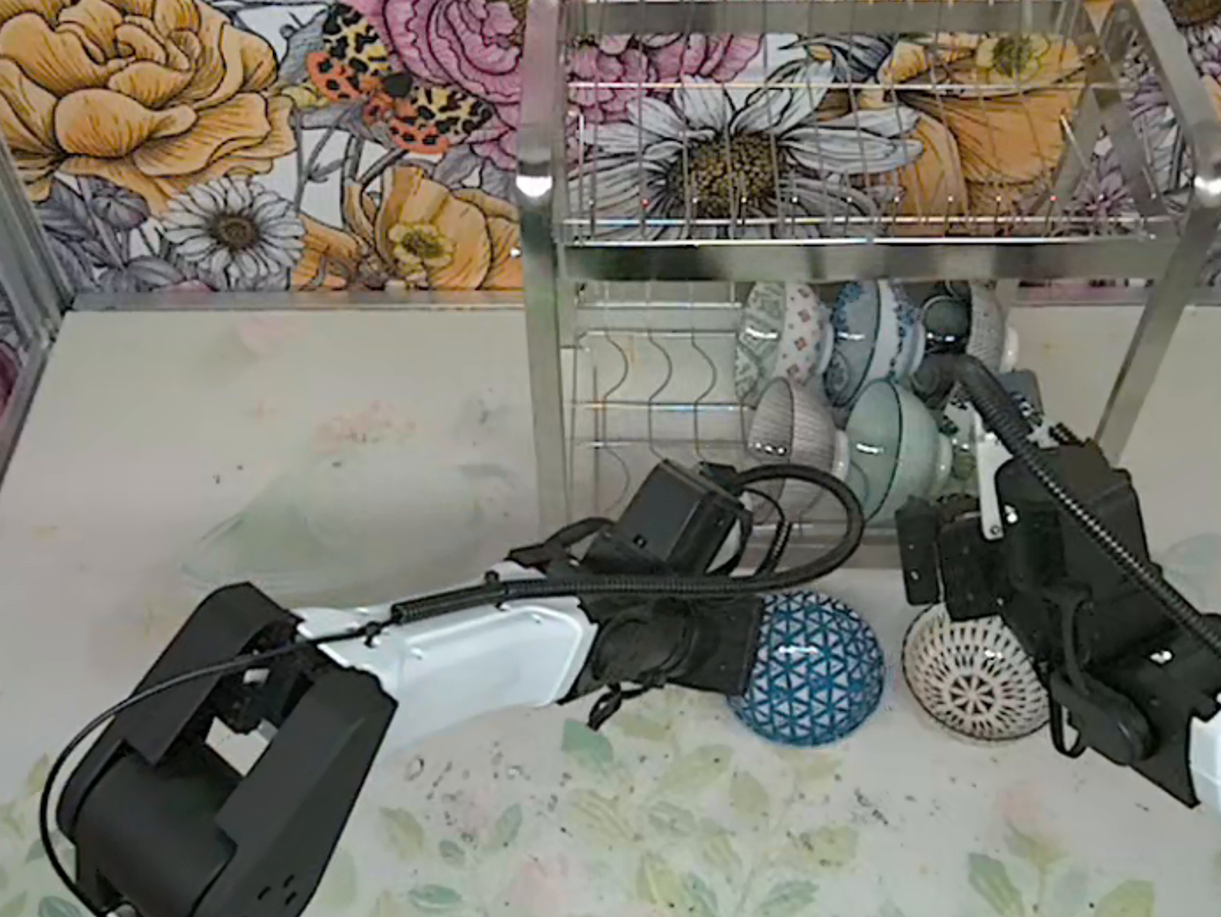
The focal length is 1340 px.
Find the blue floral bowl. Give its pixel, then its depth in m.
(862, 308), 1.135 m
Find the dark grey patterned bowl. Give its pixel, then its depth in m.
(942, 326), 1.141 m
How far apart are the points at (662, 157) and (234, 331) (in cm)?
41.6
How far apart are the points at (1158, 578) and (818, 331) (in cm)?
44.5
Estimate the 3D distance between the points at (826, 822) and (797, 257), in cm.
38.9
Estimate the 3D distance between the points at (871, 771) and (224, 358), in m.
0.664
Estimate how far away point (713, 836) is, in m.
0.913
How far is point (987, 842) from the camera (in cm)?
91.8
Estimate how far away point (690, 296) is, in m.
1.178
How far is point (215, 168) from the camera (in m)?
1.151
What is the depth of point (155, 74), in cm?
107.9
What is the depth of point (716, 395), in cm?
112.3
